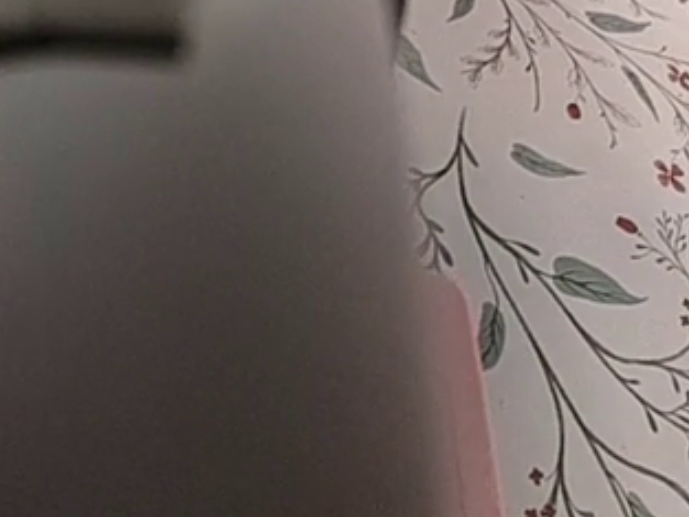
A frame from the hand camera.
[request] How far is the spot at pixel (624, 315) from me, looking through this camera?
A. 21 centimetres
B. 44 centimetres
C. 92 centimetres
D. 190 centimetres
[reply] A. 21 centimetres
[request] Estimate how far from the lens the spot at pixel (485, 205) is.
A. 36 centimetres
B. 23 centimetres
[reply] B. 23 centimetres
[request] Camera distance of the spot at pixel (593, 256)?
A. 6 centimetres
B. 12 centimetres
C. 22 centimetres
D. 42 centimetres
[reply] C. 22 centimetres
